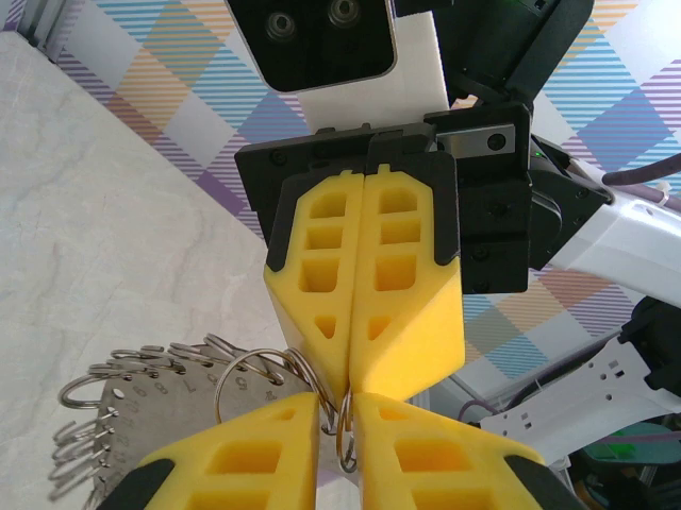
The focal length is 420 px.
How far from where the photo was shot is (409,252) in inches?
3.96

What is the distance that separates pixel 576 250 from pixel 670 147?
19.28 inches

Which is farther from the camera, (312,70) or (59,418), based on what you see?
(59,418)

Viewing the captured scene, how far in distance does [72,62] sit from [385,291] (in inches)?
28.77

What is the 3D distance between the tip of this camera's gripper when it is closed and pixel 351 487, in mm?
456

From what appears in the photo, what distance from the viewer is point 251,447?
0.07 metres

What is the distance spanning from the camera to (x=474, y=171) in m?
0.15

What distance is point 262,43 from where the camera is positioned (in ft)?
0.39

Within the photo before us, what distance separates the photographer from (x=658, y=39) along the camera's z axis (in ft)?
1.68

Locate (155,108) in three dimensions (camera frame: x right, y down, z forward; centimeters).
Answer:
(-27.8, -23.0, 64.7)

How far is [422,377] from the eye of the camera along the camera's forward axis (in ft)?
0.32

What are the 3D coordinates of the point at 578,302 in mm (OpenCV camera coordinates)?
(426, 80, 724)

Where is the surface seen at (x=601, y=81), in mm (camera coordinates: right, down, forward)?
(352, -231, 544)

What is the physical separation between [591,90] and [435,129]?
0.54 metres

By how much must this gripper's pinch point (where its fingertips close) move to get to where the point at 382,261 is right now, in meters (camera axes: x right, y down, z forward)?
(0.011, -0.034, 0.009)

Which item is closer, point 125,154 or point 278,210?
point 278,210

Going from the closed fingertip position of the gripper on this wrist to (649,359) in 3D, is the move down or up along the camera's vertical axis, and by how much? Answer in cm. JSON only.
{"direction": "down", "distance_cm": 5.8}

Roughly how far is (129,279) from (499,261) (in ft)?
1.32

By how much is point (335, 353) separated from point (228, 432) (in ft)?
0.09

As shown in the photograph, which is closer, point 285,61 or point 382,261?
point 382,261

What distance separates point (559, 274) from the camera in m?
0.70

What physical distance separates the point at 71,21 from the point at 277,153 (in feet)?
2.12

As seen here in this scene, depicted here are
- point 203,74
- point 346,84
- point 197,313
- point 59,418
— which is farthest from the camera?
point 203,74

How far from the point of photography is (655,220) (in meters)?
0.24

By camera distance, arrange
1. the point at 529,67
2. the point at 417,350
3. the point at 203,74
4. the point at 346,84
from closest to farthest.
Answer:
the point at 417,350, the point at 346,84, the point at 529,67, the point at 203,74

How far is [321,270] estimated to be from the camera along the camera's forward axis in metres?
0.11

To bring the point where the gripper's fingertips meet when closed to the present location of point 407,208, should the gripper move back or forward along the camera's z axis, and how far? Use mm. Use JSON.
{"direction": "forward", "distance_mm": 23}
